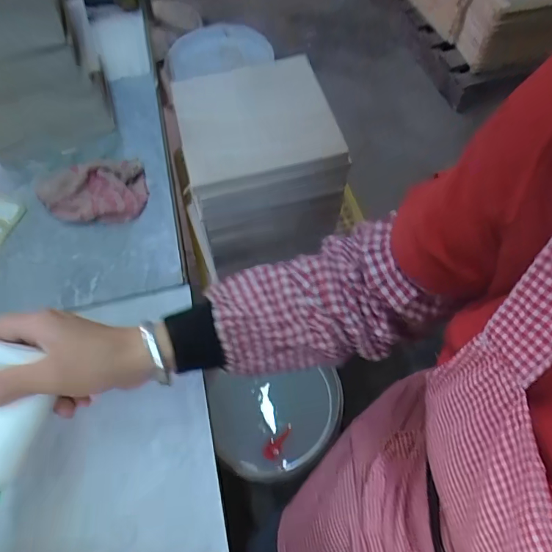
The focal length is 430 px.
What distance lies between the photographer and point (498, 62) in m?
1.488

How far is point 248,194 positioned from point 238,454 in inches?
19.50

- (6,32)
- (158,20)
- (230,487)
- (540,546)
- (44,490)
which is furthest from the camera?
(158,20)

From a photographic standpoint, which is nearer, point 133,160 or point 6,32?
point 6,32

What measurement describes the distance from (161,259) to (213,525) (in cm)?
28.9

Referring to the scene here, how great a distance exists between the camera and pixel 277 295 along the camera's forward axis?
365 mm

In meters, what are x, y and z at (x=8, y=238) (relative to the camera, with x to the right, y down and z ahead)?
(-0.339, -0.047, 0.540)

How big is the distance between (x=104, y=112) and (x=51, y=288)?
249mm

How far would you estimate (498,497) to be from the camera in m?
0.214

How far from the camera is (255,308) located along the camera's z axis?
1.159 ft

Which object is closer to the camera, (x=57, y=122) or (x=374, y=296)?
(x=374, y=296)

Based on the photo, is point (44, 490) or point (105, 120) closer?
point (44, 490)

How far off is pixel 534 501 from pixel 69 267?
49.6 cm

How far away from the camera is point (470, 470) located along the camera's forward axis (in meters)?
0.237

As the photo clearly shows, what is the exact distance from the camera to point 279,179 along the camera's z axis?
509 millimetres

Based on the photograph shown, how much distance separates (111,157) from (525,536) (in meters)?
0.629

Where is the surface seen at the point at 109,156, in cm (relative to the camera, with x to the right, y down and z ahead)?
(-24.4, -17.5, 62.4)

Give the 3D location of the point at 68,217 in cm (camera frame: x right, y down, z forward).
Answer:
(-26.0, -7.3, 53.5)

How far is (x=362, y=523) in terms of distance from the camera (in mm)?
465

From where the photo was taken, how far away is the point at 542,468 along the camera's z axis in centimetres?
18.9

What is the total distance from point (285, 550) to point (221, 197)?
1.449 ft

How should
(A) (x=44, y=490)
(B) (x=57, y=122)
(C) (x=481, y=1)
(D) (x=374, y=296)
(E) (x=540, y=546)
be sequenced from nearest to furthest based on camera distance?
(E) (x=540, y=546) < (D) (x=374, y=296) < (A) (x=44, y=490) < (B) (x=57, y=122) < (C) (x=481, y=1)

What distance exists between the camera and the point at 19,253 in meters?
0.527
